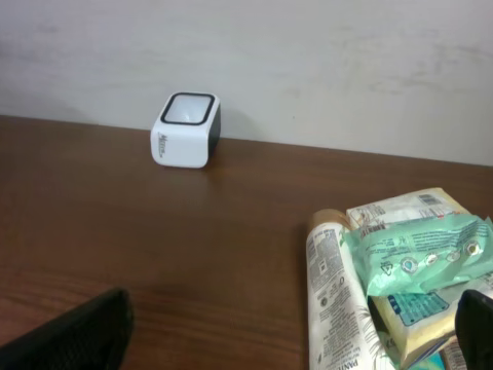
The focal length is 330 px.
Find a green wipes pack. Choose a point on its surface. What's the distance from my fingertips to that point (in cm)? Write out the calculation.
Where the fingertips would meet: at (292, 306), depth ≈ 9.5 cm
Green wipes pack: at (417, 256), depth ≈ 25.9 cm
Ahead = object depth − fingertip depth = 25.9 − 9.5 = 16.4 cm
Right of the fingertips ≈ 9.7 cm
Down from the fingertips ≈ 2.2 cm
Straight-line distance = √(ahead² + right² + down²) = √(16.4² + 9.7² + 2.2²) = 19.2 cm
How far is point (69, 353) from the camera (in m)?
0.070
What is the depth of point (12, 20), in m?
0.604
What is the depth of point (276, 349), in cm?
26.9
